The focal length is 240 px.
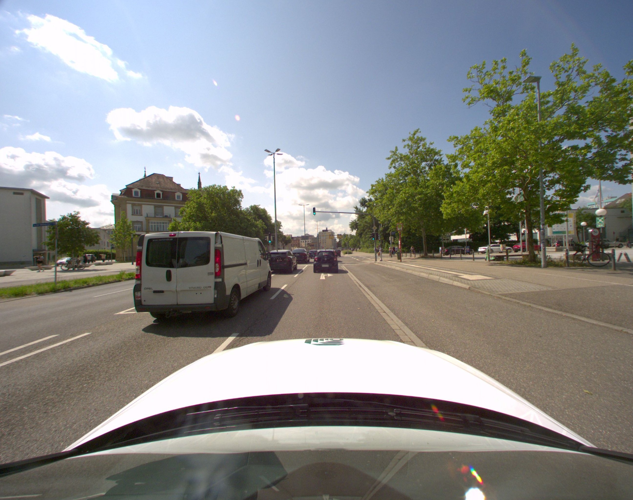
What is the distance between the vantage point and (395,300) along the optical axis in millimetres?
6454

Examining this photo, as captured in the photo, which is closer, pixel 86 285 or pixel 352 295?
pixel 352 295

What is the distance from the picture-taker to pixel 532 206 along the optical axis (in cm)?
1346

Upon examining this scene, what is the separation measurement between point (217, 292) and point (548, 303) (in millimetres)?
7091

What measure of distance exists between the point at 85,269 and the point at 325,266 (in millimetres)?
27120

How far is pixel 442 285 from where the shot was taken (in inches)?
333

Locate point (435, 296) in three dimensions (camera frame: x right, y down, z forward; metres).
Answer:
(3.23, 1.34, 6.66)

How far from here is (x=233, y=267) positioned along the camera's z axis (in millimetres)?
5468

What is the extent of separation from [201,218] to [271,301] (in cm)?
4780

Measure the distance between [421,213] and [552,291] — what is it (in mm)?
17674

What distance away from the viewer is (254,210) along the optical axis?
79.5 metres

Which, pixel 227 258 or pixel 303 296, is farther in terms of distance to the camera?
pixel 303 296

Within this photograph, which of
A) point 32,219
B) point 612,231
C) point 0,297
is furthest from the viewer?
point 612,231

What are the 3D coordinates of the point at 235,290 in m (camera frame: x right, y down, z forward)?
(-2.02, 0.99, 5.60)

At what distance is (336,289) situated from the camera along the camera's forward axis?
879 cm

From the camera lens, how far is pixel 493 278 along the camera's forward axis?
329 inches

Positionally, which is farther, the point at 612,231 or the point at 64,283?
the point at 612,231

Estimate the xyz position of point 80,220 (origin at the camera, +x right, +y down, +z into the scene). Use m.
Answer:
(-25.14, -2.91, 24.73)

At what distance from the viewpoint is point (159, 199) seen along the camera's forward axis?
59506 millimetres

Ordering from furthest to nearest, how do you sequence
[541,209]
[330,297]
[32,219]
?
[32,219] > [541,209] > [330,297]

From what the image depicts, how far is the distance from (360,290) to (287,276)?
5.97m

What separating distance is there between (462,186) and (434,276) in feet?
18.8

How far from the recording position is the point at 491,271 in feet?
32.4
